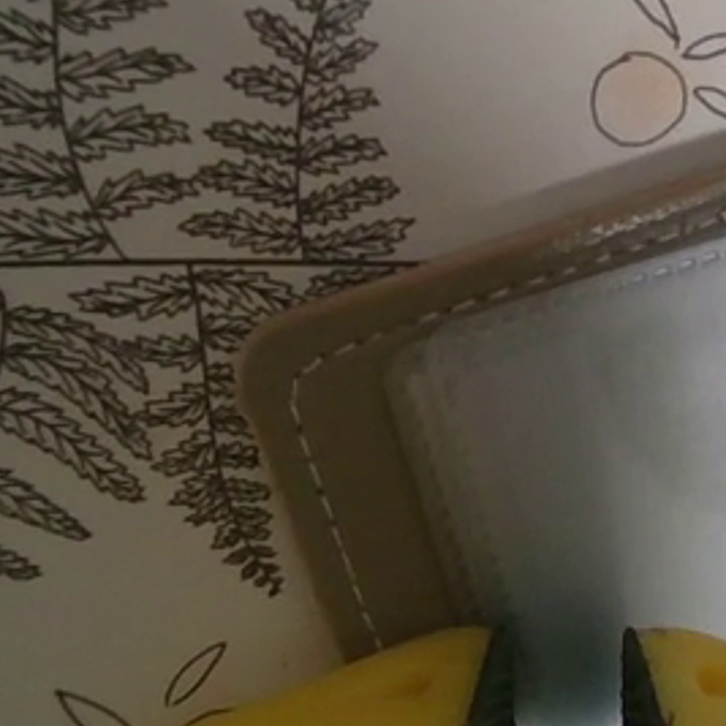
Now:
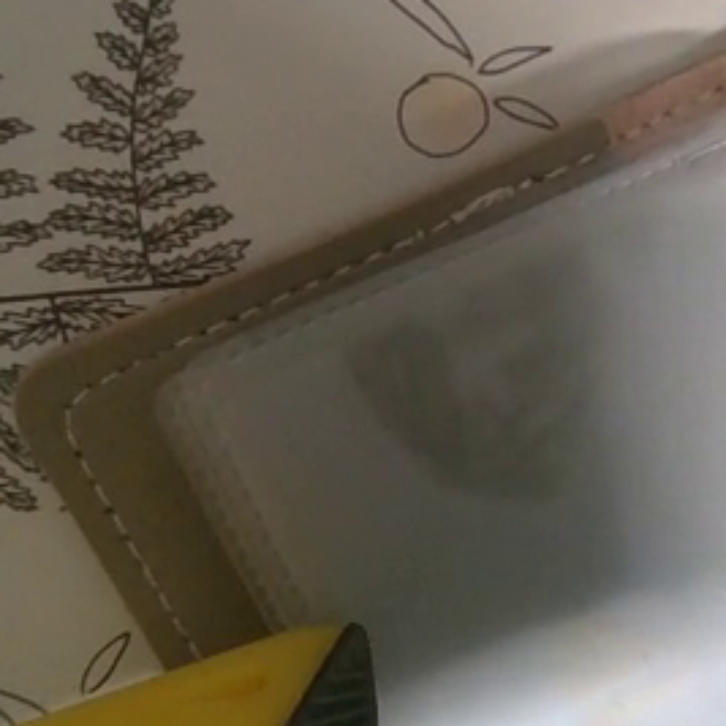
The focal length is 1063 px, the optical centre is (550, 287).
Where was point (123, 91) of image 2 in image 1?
[300, 35]
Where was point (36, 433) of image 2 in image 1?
[153, 416]
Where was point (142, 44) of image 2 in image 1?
out of view
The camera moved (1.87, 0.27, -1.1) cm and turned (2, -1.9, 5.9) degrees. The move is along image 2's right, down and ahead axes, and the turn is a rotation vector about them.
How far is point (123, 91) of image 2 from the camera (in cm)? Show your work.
In image 1: (300, 35)
Lens distortion: small
Without the rotation = (300, 35) rotated by (-2, 1.9, -5.9) degrees = (316, 100)
Parallax in x = 316 − 123 = 193 px
Pixels from centre = 316 − 550 = -234 px
Depth = (focal length × move right − pixels from centre × move ahead) / parallax = (1063 × 1.87 − (-234) × (-1.1)) / 193 = (1987.81 − 257.4) / 193 = 1730.41 / 193 = 9.0 cm
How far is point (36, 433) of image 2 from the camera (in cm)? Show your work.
In image 1: (153, 416)
Lens distortion: small
Without the rotation = (153, 416) rotated by (-2, 1.9, -5.9) degrees = (208, 490)
Parallax in x = 208 − 36 = 172 px
Pixels from centre = 208 − 550 = -342 px
Depth = (focal length × move right − pixels from centre × move ahead) / parallax = (1063 × 1.87 − (-342) × (-1.1)) / 172 = (1987.81 − 376.2) / 172 = 1611.61 / 172 = 9.4 cm
